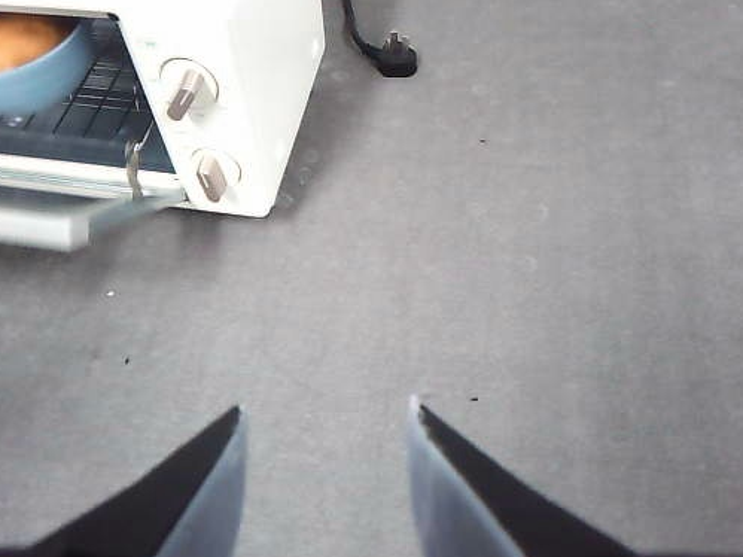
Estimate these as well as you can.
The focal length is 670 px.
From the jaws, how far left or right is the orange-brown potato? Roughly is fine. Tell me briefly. For the orange-brown potato: 9 inches left.
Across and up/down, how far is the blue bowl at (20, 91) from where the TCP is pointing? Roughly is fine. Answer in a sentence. The move is 8 inches left and 1 inch up.
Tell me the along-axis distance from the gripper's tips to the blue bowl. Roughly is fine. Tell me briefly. About 14 inches, forward only.
